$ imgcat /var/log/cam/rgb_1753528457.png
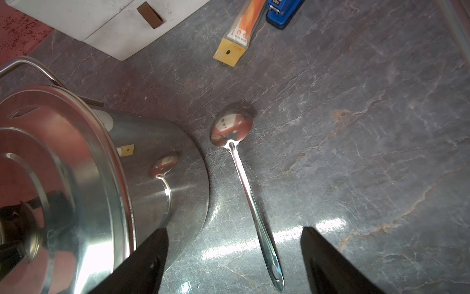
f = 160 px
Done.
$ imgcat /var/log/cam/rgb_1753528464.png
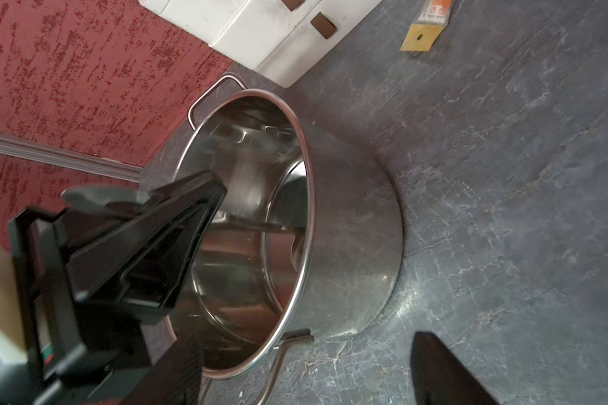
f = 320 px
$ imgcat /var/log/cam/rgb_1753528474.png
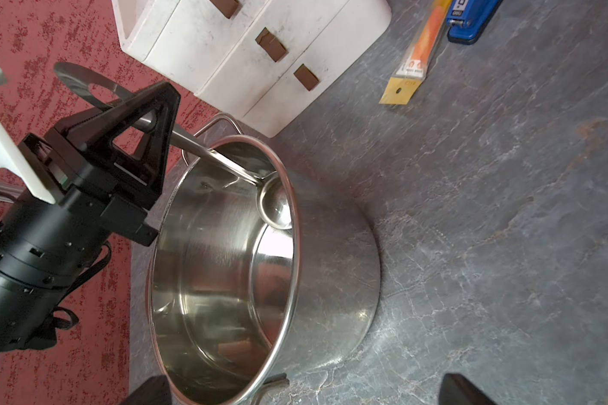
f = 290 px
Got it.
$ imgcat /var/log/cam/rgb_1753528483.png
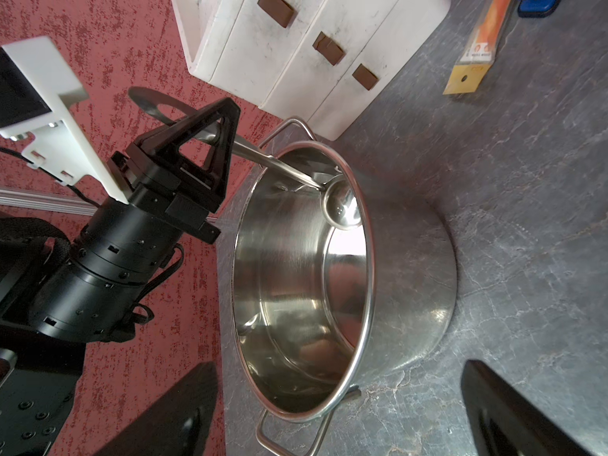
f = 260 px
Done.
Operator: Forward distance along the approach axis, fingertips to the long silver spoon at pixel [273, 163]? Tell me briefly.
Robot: About 22.9 centimeters.
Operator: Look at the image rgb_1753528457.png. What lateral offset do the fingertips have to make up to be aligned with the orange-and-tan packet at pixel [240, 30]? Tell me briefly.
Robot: 1.0 centimeters right, approximately.
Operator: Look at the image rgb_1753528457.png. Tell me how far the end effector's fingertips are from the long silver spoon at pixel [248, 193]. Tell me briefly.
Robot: Around 17.0 centimeters, I'd say.
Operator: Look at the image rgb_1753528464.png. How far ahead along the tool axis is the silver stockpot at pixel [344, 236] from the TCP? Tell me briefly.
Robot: Roughly 16.0 centimeters.
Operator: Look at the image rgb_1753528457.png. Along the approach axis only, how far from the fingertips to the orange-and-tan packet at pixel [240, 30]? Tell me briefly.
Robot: 24.6 centimeters ahead.
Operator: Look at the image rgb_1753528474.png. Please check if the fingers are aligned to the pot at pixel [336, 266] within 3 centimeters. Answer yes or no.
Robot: No
